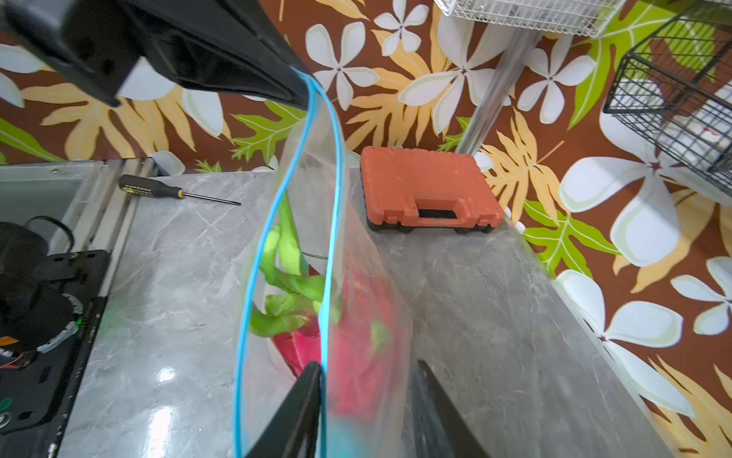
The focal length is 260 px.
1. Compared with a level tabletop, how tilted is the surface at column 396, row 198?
3°
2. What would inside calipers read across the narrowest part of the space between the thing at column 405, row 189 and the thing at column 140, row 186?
224 mm
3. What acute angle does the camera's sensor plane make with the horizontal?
40°
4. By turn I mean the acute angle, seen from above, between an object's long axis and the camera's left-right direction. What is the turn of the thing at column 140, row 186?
1°
